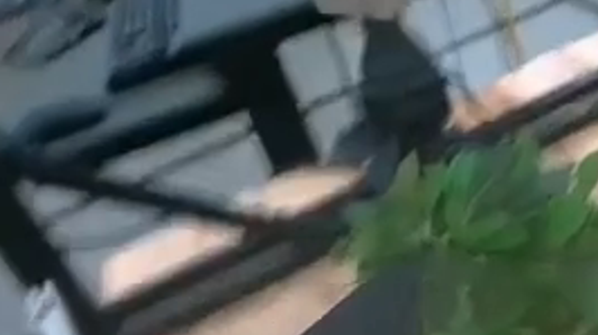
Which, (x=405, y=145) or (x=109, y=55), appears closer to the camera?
(x=405, y=145)

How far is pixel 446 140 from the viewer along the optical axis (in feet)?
2.603

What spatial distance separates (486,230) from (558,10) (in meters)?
2.906

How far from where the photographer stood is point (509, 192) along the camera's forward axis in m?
0.407

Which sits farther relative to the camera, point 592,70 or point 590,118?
point 592,70

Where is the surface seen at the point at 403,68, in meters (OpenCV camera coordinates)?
(0.101, -0.095, 0.694)

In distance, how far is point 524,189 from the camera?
0.410 metres

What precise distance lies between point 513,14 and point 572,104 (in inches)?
95.80

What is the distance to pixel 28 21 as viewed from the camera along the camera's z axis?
15.614ft

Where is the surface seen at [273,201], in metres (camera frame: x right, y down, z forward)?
(-0.024, 0.038, 0.847)

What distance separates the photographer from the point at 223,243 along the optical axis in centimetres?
83.0

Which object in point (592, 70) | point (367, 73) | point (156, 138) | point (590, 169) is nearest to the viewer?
point (590, 169)

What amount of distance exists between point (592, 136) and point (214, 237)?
0.437m

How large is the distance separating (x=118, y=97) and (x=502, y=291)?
0.829 m

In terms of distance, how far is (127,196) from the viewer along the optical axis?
0.680 m

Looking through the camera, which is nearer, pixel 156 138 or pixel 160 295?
pixel 160 295

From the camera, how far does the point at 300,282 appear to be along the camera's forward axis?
0.748 m

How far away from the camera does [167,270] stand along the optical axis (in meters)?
0.832

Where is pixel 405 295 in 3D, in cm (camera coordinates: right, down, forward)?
(1.3, 1.6, 8.8)

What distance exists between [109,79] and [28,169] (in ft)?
1.626

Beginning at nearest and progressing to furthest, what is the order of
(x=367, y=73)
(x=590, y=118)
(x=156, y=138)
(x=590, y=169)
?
(x=590, y=169) < (x=367, y=73) < (x=590, y=118) < (x=156, y=138)

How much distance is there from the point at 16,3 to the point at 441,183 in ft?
15.463

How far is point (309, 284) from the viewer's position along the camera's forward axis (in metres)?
0.739
